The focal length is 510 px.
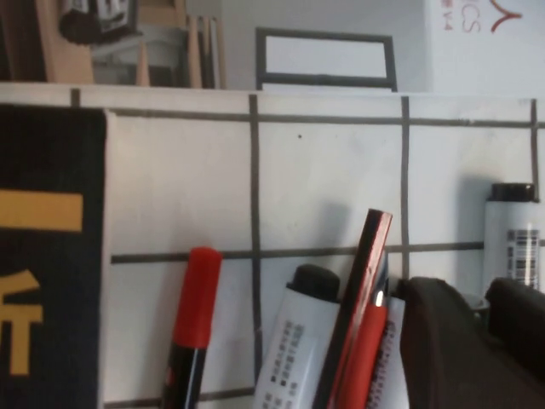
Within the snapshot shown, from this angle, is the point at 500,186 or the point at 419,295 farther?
the point at 500,186

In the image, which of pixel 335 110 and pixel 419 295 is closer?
pixel 419 295

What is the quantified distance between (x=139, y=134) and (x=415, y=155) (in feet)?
0.258

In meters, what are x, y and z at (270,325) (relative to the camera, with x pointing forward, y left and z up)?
(0.145, -0.001, -0.032)

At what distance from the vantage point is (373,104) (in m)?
0.150

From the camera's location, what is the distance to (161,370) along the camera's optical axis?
0.137 metres

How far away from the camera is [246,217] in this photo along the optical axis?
0.460 feet

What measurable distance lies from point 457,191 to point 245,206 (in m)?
0.065

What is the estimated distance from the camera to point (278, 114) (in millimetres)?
143

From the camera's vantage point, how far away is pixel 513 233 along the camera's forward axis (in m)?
0.153

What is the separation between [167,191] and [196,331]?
37 mm

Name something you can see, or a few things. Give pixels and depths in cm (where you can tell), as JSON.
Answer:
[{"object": "red pen", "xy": [362, 342], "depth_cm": 13.6}, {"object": "white marker", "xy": [294, 342]}]

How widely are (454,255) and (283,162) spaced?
0.061 metres

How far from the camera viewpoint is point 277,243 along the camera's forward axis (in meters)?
0.144

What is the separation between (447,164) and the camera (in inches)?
6.07

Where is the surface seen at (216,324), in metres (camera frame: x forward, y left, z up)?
(0.141, 0.014, -0.031)

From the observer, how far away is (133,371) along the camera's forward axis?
0.443 feet
